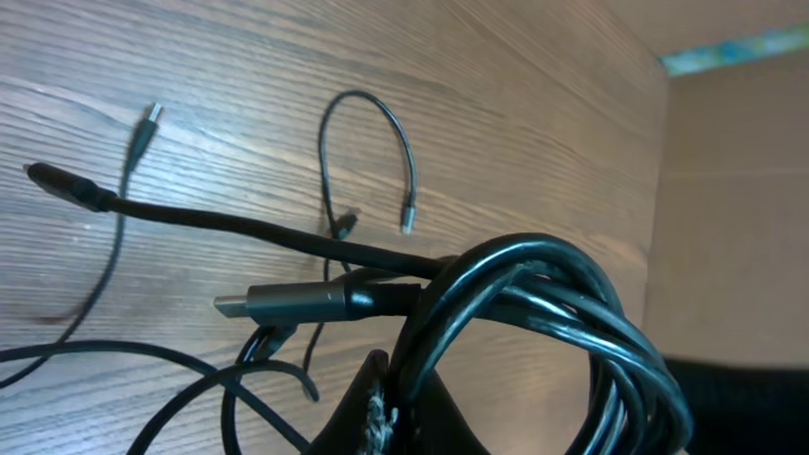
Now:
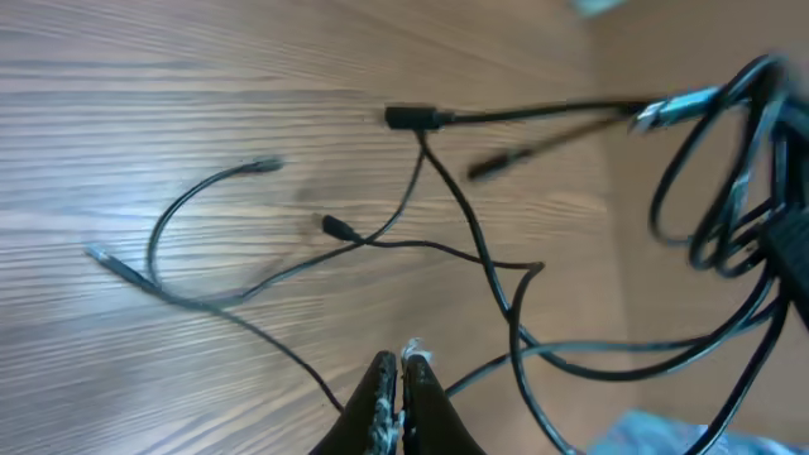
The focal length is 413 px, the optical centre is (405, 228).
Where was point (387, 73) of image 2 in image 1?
[478, 79]
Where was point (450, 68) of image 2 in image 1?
[535, 90]
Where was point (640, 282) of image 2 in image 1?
[657, 345]
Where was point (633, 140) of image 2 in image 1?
[688, 206]
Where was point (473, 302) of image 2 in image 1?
hidden
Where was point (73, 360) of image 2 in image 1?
[153, 257]
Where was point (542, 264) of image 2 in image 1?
hidden
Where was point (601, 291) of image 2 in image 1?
hidden
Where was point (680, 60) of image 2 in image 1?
[758, 139]
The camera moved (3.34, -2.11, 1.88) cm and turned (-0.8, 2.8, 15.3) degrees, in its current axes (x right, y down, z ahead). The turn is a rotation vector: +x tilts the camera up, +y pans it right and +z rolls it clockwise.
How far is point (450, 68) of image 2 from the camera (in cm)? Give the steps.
Match in image 1: (535, 90)
Lens distortion: small
Corrected for the turn = (535, 90) rotated by (0.8, -2.8, -15.3) degrees = (473, 59)
Parallax in x = 473 − 450 = 23 px
Pixels from centre = 473 − 405 = 68 px
Depth = (focal length × move right − pixels from centre × move ahead) ÷ parallax = (413 × 3.34 − 68 × 1.88) ÷ 23 = (1379.42 − 127.84) ÷ 23 = 1251.58 ÷ 23 = 54.4 cm
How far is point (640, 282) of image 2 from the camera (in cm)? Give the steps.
Match in image 1: (657, 345)
Lens distortion: small
Corrected for the turn = (657, 345) rotated by (0.8, -2.8, -15.3) degrees = (650, 270)
Parallax in y = 270 − 282 = -12 px
Pixels from centre = 270 − 228 = 42 px
Depth = (focal length × move down − pixels from centre × move ahead) ÷ parallax = (413 × (-2.11) − 42 × 1.88) ÷ (-12) = (-871.43 − 78.96) ÷ (-12) = -950.39 ÷ (-12) = 79.2 cm
